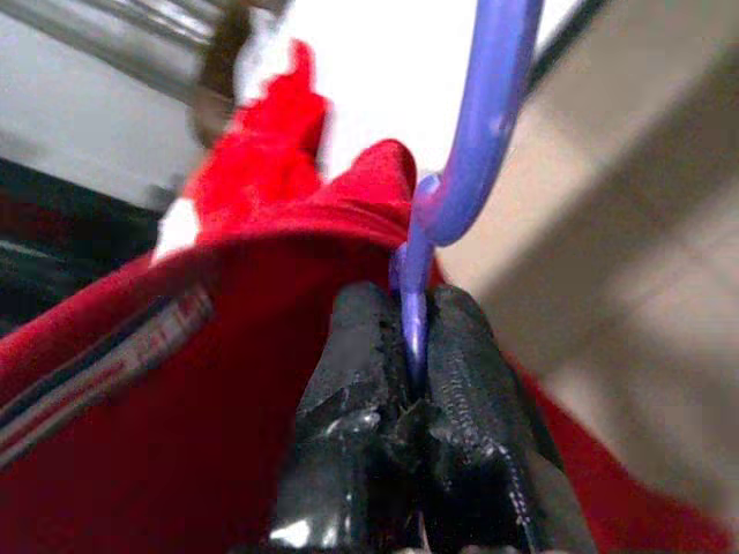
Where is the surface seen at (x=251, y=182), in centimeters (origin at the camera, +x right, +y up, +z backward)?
(-11.9, 8.8, -46.6)

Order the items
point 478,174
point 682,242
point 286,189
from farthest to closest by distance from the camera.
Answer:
point 682,242 → point 286,189 → point 478,174

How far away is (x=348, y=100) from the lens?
1.504ft

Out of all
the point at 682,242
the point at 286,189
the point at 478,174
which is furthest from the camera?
the point at 682,242

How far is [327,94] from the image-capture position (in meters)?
0.52

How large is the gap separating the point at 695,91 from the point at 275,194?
90.3 cm

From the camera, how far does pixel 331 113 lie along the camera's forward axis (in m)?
0.48

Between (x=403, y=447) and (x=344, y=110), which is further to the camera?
(x=344, y=110)

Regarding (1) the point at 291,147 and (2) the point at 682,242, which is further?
(2) the point at 682,242

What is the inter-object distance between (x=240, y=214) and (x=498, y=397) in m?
0.42

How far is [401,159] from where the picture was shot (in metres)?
0.16

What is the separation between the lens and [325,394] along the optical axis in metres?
0.06

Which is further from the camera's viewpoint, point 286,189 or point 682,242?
point 682,242

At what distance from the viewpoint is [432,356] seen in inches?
2.73

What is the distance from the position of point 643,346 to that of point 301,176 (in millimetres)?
760

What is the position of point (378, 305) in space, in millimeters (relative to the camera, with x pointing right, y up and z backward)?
(1, -6, -78)

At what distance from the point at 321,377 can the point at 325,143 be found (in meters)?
0.43

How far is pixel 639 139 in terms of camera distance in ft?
3.15

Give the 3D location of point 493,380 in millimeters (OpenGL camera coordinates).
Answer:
(17, -15, -63)

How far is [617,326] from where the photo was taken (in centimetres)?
90.5

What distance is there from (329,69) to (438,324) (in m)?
0.53

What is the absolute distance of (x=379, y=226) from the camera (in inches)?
4.28
